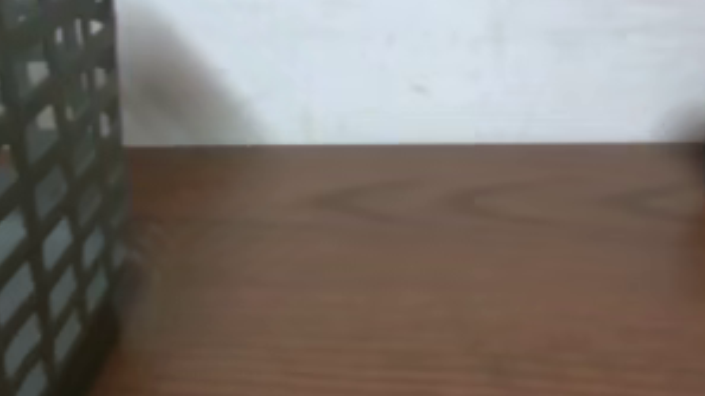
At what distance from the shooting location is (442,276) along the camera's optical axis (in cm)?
45.2

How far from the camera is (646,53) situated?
1.948ft

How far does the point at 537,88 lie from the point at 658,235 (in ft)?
0.551

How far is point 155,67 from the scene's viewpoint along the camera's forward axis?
61.1 cm

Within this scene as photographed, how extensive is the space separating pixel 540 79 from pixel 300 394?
13.69 inches

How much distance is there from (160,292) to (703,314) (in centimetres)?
30.1

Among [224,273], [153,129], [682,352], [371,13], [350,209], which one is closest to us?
[682,352]

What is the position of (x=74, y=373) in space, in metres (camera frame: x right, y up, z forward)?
(-0.127, -0.080, 0.343)

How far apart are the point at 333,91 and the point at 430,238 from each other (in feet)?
0.577

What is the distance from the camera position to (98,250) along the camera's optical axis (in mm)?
349

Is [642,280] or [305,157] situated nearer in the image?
[642,280]

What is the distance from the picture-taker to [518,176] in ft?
1.866

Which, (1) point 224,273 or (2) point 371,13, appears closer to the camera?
(1) point 224,273

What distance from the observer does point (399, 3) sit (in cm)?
58.4

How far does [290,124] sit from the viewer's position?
628mm

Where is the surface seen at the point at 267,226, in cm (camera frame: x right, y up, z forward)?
(-5.7, -2.0, 51.2)

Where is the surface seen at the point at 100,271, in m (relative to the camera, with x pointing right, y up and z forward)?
(-0.118, -0.035, 0.358)

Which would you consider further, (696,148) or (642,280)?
(696,148)

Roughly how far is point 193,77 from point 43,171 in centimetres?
34.2

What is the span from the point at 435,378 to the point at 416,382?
0.033 ft

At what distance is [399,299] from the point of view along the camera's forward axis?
430 mm

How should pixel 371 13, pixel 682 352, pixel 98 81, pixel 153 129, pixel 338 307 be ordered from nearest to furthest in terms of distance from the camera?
pixel 98 81, pixel 682 352, pixel 338 307, pixel 371 13, pixel 153 129

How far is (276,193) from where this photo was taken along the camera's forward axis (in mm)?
555
